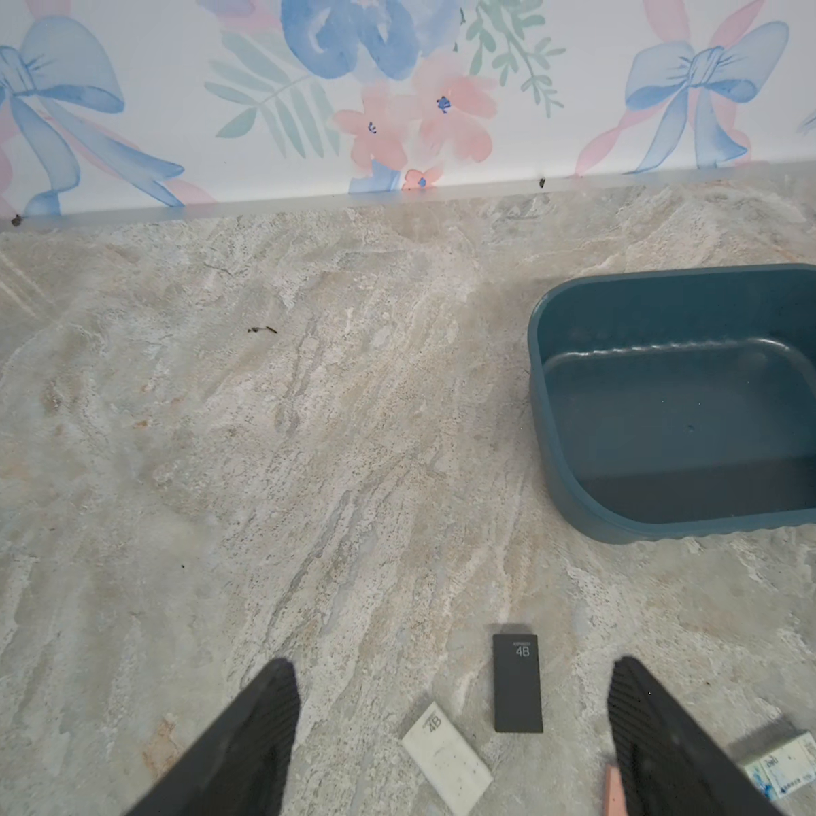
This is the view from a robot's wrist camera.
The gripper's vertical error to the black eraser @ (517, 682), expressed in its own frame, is 14.4 centimeters down.
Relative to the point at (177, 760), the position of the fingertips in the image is higher.
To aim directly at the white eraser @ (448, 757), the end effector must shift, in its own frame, down.
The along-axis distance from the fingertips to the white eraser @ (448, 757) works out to 7.1 centimeters.
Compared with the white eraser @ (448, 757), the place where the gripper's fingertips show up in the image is higher.
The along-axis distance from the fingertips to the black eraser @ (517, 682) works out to 9.7 centimeters.
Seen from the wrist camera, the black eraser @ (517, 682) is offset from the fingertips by 3.3 centimeters right.
